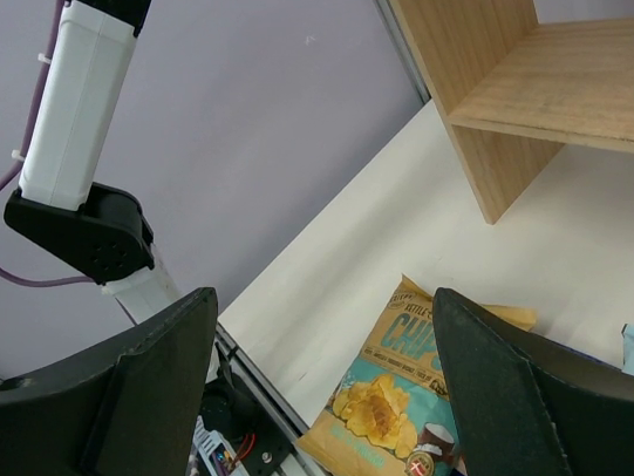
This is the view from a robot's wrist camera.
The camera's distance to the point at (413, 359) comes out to 0.539 m.
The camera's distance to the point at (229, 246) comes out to 0.943 m.
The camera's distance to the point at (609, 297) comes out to 0.537 m.
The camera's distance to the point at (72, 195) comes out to 0.418 m.
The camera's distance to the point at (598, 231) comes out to 0.604 m.
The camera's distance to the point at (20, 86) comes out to 0.681 m.
